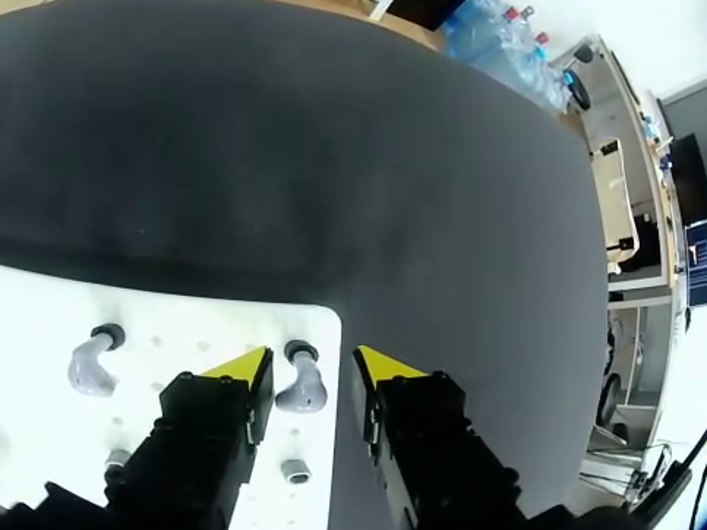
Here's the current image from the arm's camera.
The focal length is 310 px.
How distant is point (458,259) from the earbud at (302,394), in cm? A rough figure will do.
~12 centimeters.
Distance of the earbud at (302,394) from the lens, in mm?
~91 millimeters.
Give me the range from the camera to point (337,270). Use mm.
~141 millimeters.
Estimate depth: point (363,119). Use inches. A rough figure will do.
~6 inches.
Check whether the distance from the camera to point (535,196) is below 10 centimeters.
No.
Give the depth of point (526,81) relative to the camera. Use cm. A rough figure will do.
~99 centimeters.
